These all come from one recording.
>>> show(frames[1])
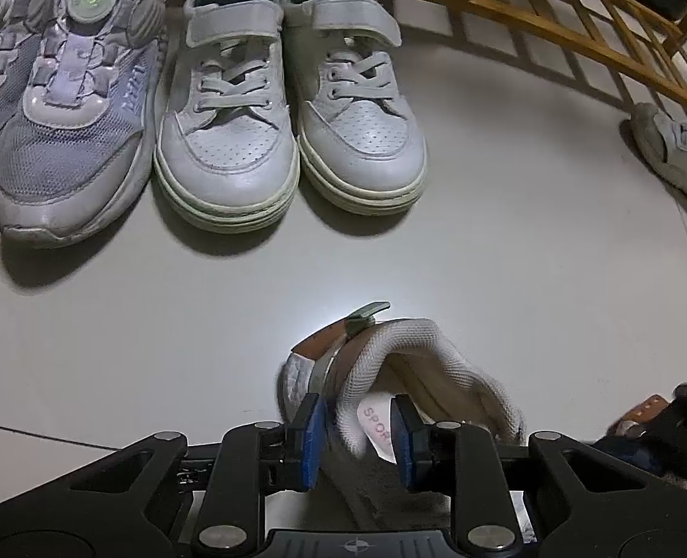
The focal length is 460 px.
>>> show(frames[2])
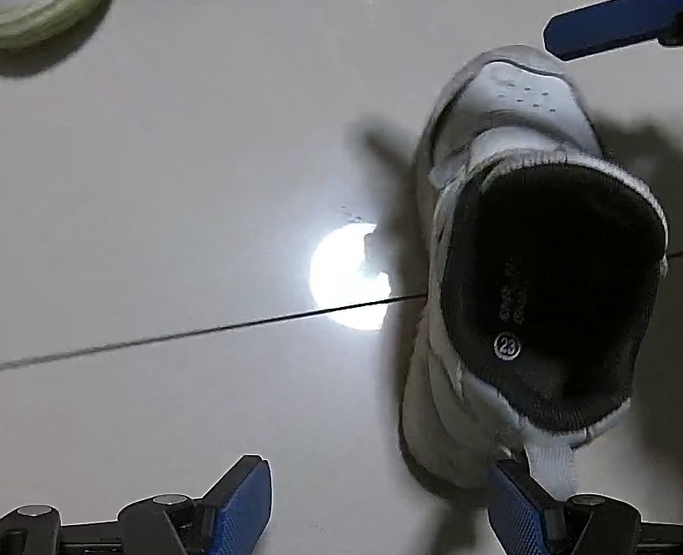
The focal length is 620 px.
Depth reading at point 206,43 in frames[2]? 0.243m
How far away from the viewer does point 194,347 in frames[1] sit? 0.210m
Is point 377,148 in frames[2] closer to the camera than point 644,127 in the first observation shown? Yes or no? Yes
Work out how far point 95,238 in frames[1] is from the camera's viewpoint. 0.220m
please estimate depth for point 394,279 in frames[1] 0.246m
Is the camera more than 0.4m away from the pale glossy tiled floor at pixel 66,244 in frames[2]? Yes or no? No
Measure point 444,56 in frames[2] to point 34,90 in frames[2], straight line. 0.174m
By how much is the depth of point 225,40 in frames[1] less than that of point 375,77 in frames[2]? 0.037m
